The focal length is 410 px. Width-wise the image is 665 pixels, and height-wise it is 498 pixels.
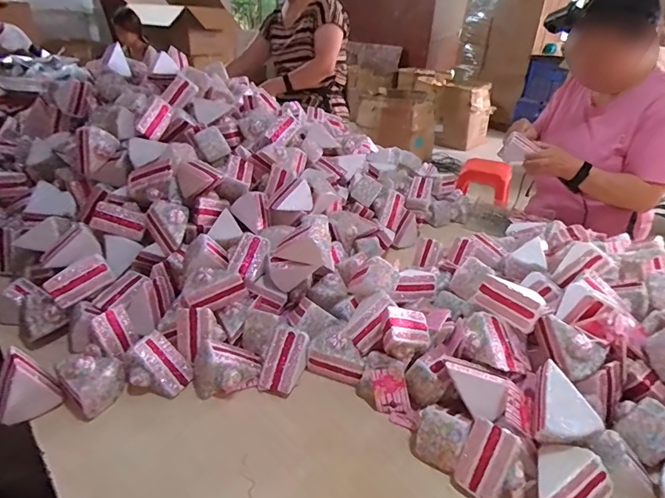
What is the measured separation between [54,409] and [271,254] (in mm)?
359

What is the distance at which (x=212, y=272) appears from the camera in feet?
2.078

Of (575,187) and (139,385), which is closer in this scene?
(139,385)

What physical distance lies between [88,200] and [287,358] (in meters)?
0.496

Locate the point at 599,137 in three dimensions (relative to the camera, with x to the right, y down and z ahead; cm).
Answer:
(72.0, -30.2, 110.3)

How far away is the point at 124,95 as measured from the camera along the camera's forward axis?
0.866 m

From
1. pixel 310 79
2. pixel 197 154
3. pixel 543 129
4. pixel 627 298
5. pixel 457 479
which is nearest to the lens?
pixel 457 479

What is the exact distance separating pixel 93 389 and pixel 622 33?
1343 millimetres

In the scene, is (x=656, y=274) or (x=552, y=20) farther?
(x=552, y=20)

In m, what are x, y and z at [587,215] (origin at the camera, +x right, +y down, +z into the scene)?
(0.715, -0.093, 1.149)

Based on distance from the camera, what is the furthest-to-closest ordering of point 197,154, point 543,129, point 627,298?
point 543,129 > point 197,154 > point 627,298

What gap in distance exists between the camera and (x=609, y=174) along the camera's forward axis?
3.385 feet

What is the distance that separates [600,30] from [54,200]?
132.4 cm

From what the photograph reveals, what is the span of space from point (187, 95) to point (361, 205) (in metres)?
0.441

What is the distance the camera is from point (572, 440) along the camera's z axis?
469 millimetres

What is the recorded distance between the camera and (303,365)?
60.6cm

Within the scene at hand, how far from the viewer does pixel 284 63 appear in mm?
1640

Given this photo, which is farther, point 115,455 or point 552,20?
point 552,20

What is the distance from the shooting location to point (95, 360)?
567 millimetres

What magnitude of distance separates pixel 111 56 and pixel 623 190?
1283 millimetres

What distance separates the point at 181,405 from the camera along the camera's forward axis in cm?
55.6

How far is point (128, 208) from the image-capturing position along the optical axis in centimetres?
74.2

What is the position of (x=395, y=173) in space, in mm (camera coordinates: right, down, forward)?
(162, -195, 1059)
